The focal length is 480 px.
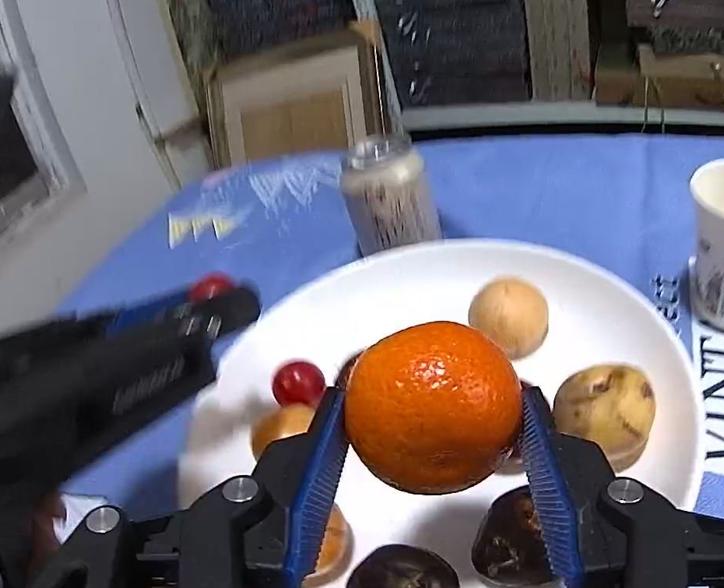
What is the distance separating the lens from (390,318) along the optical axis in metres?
0.304

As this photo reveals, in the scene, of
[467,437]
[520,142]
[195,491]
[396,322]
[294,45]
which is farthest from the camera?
[294,45]

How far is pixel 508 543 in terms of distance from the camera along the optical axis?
0.509 ft

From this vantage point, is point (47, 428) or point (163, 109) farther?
point (163, 109)

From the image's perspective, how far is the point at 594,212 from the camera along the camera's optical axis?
1.131 ft

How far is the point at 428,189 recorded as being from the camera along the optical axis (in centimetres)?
34.0

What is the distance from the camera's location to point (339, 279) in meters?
0.315

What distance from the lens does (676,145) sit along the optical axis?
37.9 centimetres

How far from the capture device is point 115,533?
6.6 cm

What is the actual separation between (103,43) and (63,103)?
0.225 metres

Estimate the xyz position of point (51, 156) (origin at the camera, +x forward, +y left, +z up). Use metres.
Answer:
(1.177, 0.946, 0.389)

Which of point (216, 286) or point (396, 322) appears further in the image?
point (396, 322)

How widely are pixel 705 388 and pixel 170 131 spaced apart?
159.7cm

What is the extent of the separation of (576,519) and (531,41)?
126.2cm

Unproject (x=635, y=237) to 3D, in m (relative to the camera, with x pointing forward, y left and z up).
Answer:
(0.309, -0.199, 0.041)

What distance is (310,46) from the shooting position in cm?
124.3

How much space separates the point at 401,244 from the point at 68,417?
28.0 cm
